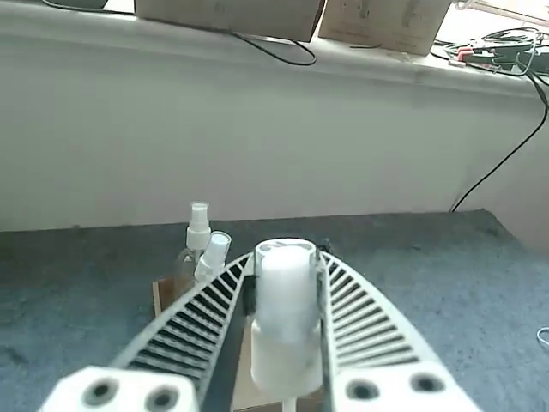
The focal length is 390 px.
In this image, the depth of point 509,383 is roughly 17.0 inches.
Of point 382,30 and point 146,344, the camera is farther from point 382,30.
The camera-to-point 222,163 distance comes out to 20.8 inches.
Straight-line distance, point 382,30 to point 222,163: 11.0 inches.
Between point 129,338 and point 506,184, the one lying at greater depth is point 506,184.
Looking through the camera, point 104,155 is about 18.4 inches away.
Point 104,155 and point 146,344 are 16.8 inches apart.
